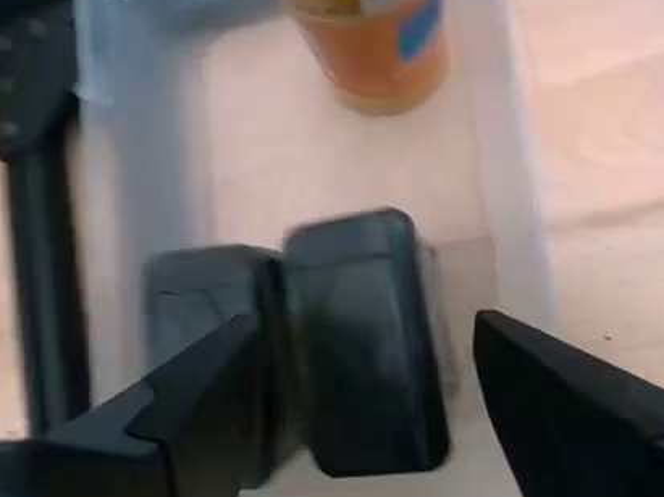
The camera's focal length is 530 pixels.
The amber jar at [370, 26] — how far ahead of the fingertips along the approach axis?
Answer:
about 5.2 centimetres
How far apart sideways are the gripper tips and the dark-lidded jar at [365, 336], and in what direction?
Answer:
0.1 centimetres right
What is the lateral distance, with direction, from the gripper tips to the amber jar at [370, 26]?
Answer:
0.5 centimetres right
Checking: how far is the dark-lidded jar at [365, 336] from my camera right now?
Answer:
about 11.0 centimetres
Measure how far the amber jar at [370, 26] sits above or below the gripper's centerline in the wrist view.
Answer:
6.3 centimetres up
